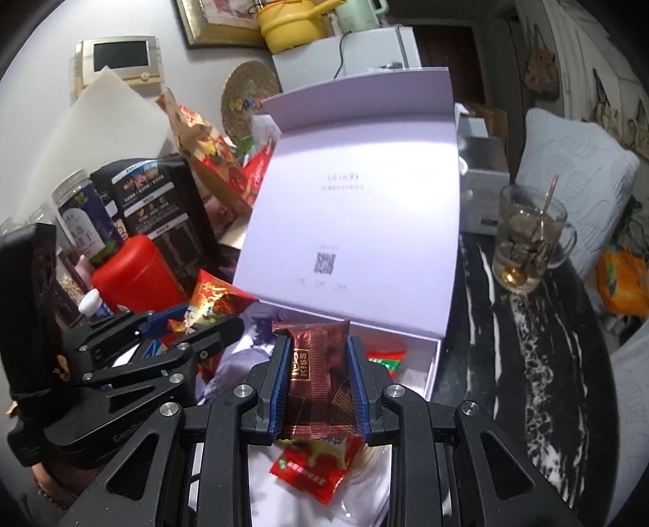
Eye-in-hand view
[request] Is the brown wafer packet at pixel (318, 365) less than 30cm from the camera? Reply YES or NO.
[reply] YES
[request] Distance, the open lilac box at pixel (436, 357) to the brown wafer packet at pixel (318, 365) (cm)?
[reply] 9.8
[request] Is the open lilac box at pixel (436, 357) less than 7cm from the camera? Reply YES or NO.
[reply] NO
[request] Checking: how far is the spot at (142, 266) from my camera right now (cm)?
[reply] 22.5
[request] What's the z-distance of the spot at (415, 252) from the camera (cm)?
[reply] 18.7
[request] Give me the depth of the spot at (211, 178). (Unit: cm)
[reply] 29.0
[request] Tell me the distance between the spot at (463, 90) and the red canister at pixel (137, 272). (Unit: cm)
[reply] 380.6
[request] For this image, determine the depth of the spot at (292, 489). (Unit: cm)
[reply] 14.7
